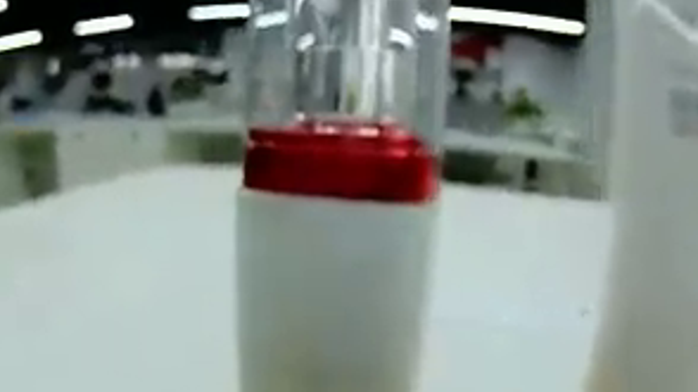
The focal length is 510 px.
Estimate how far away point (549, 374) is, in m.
0.26
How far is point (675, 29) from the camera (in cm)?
7.7
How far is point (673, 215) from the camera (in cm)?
8.6
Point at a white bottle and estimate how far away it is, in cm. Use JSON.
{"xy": [350, 10], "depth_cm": 8.3}
